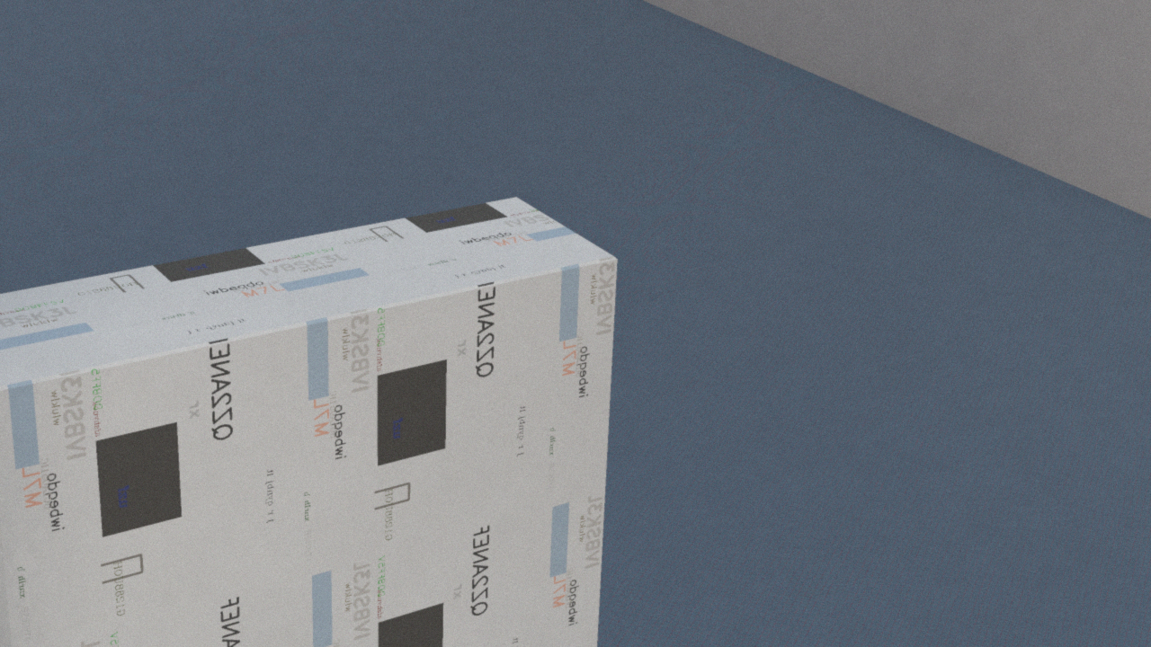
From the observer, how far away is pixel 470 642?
61.3 centimetres

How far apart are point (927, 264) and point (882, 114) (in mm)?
857

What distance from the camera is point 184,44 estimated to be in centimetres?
450.3

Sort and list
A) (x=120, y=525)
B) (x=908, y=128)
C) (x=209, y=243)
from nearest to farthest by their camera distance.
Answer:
1. (x=120, y=525)
2. (x=209, y=243)
3. (x=908, y=128)

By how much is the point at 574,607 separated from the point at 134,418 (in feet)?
0.58

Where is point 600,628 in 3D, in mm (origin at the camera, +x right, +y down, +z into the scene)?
(30, 369, 2344)

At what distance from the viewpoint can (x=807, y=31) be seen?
4479 mm

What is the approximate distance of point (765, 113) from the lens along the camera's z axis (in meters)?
4.20

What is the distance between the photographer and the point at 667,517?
2595mm

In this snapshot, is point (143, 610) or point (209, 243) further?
point (209, 243)

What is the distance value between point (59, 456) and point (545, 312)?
5.90 inches

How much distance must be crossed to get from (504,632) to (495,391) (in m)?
0.09

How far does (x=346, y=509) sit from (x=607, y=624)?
71.48 inches

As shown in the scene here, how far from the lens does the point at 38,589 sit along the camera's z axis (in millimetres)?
519

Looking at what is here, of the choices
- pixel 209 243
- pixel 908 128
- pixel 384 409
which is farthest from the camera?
pixel 908 128

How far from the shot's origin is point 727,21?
4.73m

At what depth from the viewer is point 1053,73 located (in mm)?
3848

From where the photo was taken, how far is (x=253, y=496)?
546mm

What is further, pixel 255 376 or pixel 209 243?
pixel 209 243

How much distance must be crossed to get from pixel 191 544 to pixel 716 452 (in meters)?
2.25

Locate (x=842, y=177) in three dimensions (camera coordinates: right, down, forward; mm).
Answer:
(529, -290, 3848)

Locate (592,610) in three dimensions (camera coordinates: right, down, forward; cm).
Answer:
(0.5, 9.4, 63.7)
